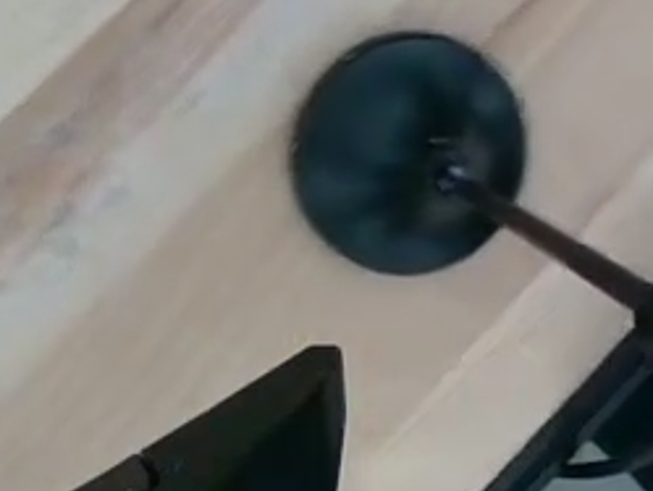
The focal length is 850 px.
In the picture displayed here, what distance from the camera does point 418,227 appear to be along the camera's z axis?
0.779ft

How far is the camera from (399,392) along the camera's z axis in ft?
0.881

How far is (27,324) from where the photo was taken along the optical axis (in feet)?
0.759

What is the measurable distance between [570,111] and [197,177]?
11.3 centimetres

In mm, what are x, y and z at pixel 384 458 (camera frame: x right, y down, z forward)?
(19, 68, 275)

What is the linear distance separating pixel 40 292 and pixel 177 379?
0.142 ft

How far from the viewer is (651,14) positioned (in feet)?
0.827

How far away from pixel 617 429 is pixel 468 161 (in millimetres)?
126

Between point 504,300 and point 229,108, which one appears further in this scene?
point 504,300

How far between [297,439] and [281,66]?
0.155 metres

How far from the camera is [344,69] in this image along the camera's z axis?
227 millimetres

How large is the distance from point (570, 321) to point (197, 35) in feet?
0.493

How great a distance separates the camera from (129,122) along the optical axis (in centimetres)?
22.2

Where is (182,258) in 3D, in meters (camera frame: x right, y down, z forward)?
(-0.037, 0.003, 0.237)

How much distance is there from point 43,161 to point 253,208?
5.3cm

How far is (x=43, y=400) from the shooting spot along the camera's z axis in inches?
9.40

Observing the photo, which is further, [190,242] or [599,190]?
[599,190]

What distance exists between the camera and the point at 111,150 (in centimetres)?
22.3

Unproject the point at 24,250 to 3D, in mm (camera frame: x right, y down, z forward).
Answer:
(-73, 1, 226)

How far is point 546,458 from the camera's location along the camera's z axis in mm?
294
